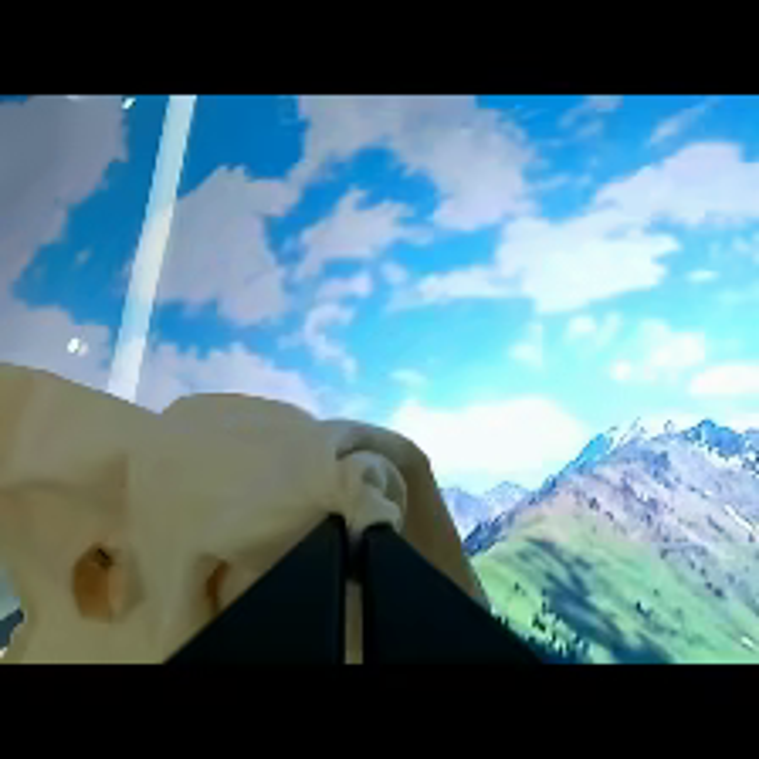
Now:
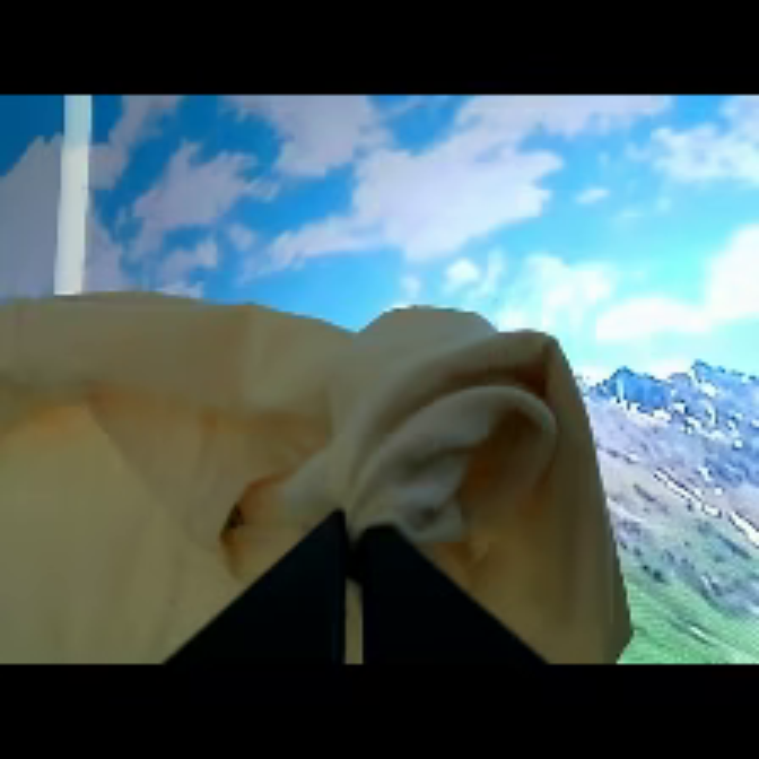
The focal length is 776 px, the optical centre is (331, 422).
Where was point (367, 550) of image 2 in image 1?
on the gripper
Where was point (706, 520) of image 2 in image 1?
out of view
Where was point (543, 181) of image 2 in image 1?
[657, 261]
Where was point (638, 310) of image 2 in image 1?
[726, 375]
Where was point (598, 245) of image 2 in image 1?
[697, 319]
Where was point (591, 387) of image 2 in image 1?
[677, 433]
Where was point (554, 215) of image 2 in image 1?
[662, 289]
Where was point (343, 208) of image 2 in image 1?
[479, 260]
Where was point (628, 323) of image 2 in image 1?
[716, 385]
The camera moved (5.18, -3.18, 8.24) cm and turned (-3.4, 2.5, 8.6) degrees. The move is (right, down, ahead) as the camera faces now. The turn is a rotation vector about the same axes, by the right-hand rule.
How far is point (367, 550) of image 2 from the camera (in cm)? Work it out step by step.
Same point in image 1: it moves with the camera, so can't triangulate
Depth ≈ 14.3 cm
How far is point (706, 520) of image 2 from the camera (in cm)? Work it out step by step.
Same point in image 1: out of view, so can't triangulate
Depth ≈ 32.6 cm
